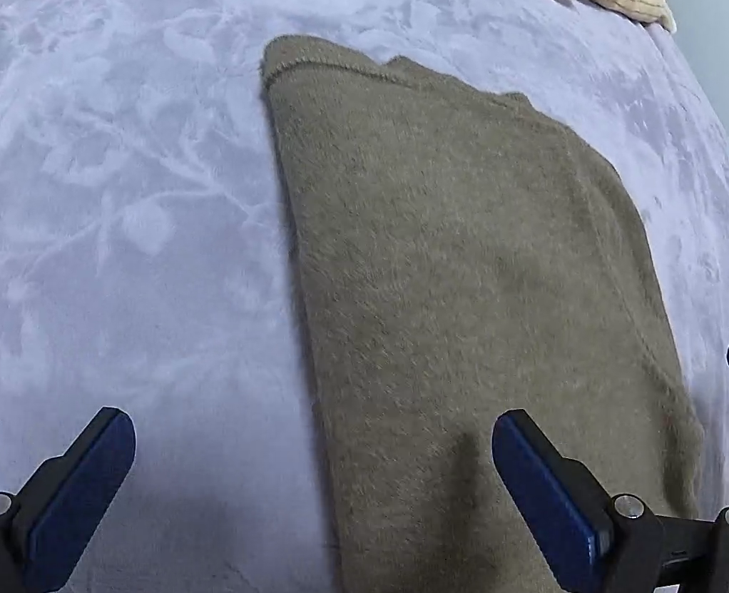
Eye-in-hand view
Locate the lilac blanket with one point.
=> column 23, row 199
